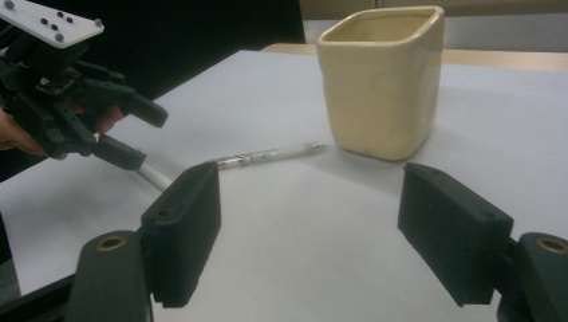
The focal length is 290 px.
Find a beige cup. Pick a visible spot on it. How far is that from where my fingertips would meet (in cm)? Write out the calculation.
Where the fingertips would meet: at (306, 178), depth: about 11.2 cm
Beige cup: at (379, 50), depth: about 20.3 cm
Forward = object depth - fingertip depth = 20.3 - 11.2 = 9.1 cm
Right of the fingertips: about 5.9 cm
Down from the fingertips: about -8.4 cm
Straight-line distance = sqrt(forward^2 + right^2 + down^2) = sqrt(9.1^2 + 5.9^2 + (-8.4)^2) = 13.7 cm
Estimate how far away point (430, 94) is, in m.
0.247
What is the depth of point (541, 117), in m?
0.271
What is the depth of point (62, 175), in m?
0.404
